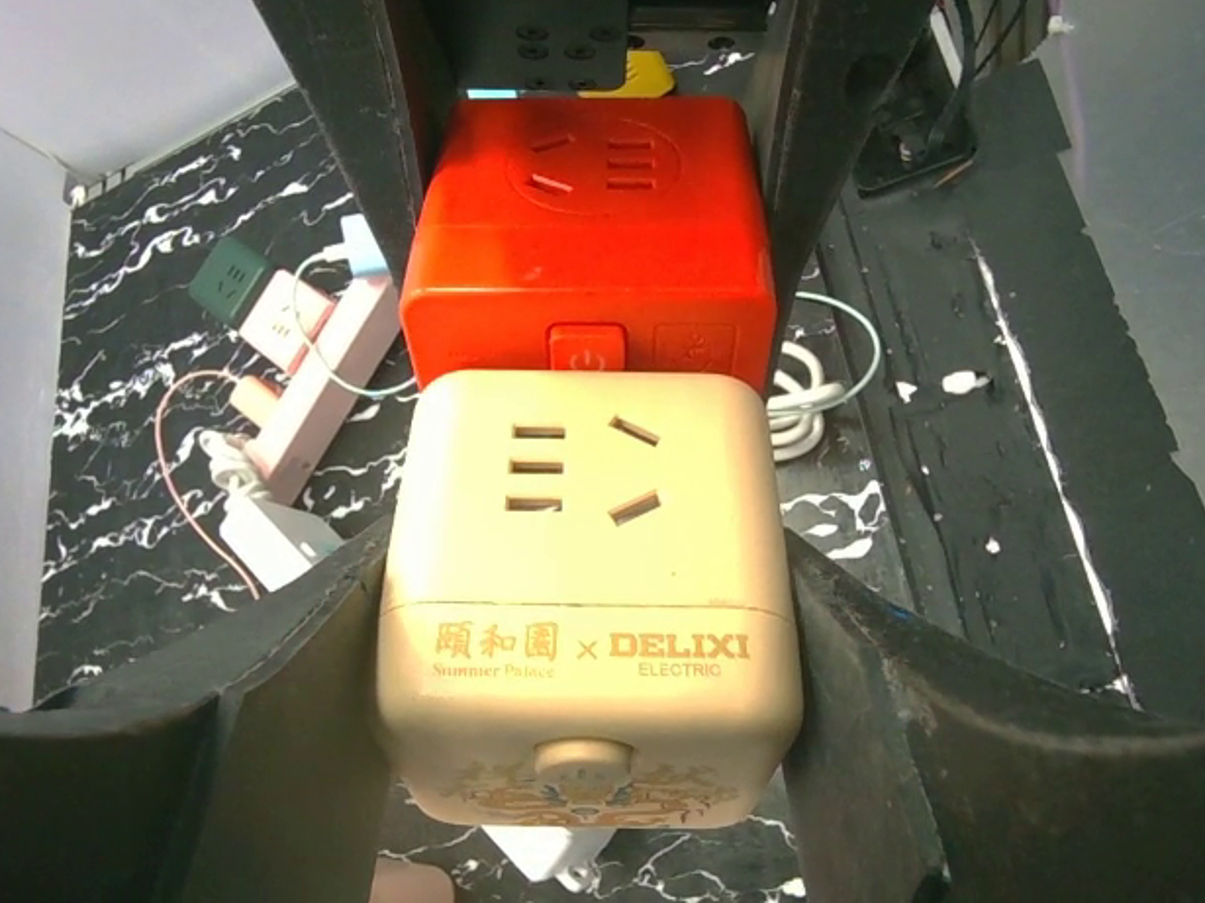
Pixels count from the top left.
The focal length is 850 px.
[INFO] true width of the tan socket cube (cm): 5.3
[INFO] the tan socket cube camera depth (cm): 10.4
